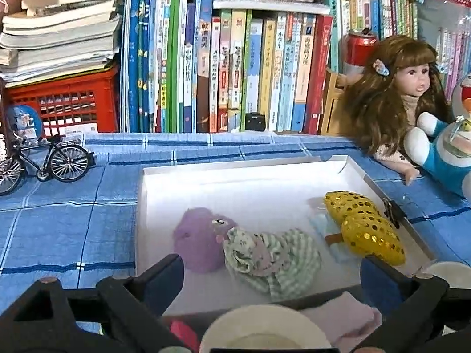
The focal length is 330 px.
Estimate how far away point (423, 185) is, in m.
0.51
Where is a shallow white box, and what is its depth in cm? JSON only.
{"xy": [267, 194], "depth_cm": 43.8}
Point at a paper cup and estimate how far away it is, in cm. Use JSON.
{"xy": [270, 326], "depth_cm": 19.0}
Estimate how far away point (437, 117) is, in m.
0.55
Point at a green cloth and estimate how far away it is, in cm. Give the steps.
Position in the image: (280, 264)
Opposite edges: (226, 263), (320, 266)
Size in the image = sqrt((320 - 226)^2 + (266 - 263)^2) = 94 px
Real size: about 8.5 cm
Depth = focal length * real size / size in the image = 330 * 8.5 / 94 = 29.8 cm
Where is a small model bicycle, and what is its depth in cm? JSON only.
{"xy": [67, 162], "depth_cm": 43.1}
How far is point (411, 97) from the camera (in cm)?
53.0
